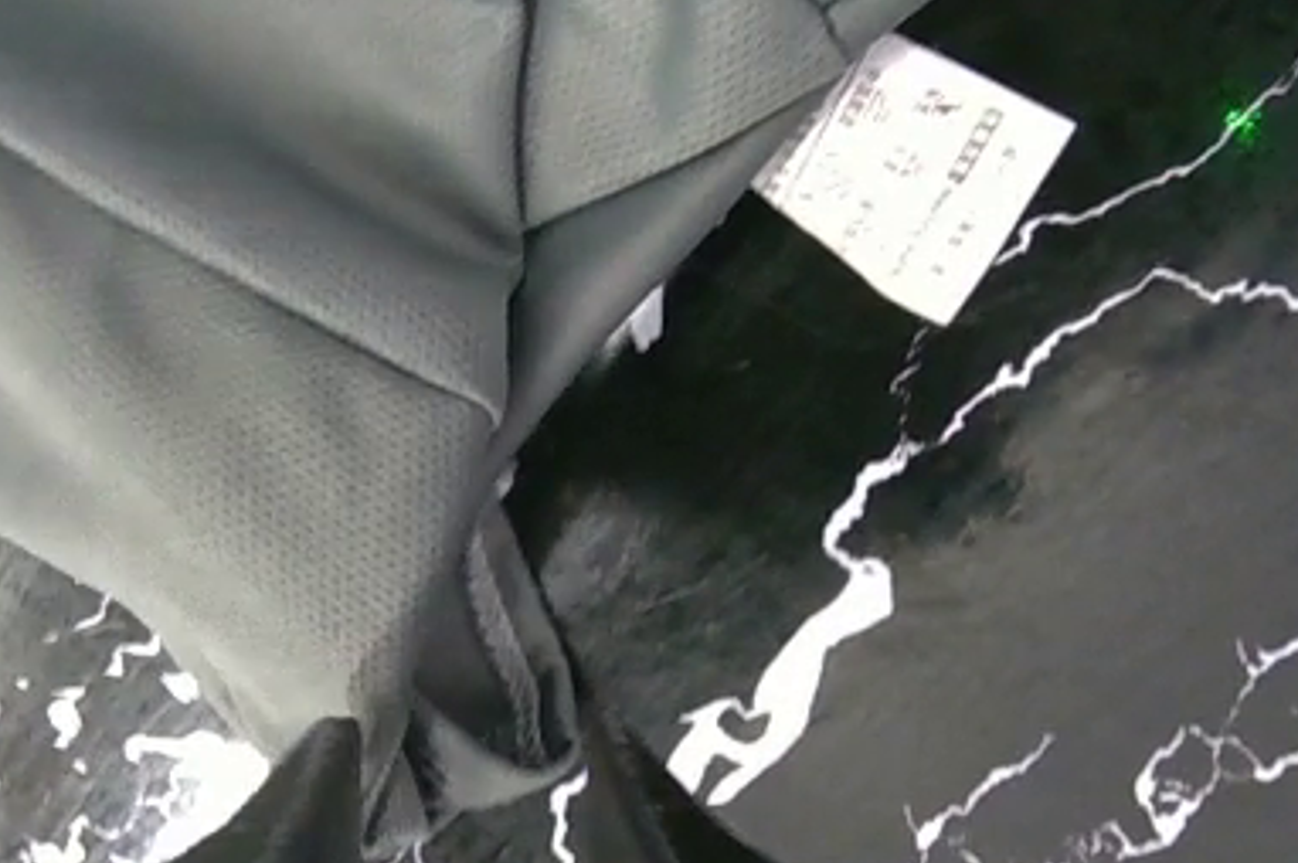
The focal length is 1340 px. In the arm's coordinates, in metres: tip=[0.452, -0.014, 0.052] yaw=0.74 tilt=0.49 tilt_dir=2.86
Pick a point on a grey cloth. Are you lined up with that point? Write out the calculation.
Grey cloth: pixel (181, 134)
Spot straight below the gripper: (556, 582)
Offset right in the picture ≈ -0.043 m
Offset up in the picture ≈ 0.061 m
Picture right, in the arm's axes = (cos(yaw), sin(yaw)) = (cos(0.74), sin(0.74)) = (0.738, 0.674)
Picture up, in the arm's axes = (-sin(yaw), cos(yaw)) = (-0.674, 0.738)
Move = offset right · picture right + offset up · picture up = -0.043 · (0.738, 0.674) + 0.061 · (-0.674, 0.738) = (-0.073, 0.016) m
New position = tip + move = (0.452, -0.014) + (-0.073, 0.016) = (0.379, 0.002) m
Length of the move = √((-0.073)² + 0.016²) = 0.075 m
Lined up (within 0.02 m)? 0.075 ≥ 0.02, so no
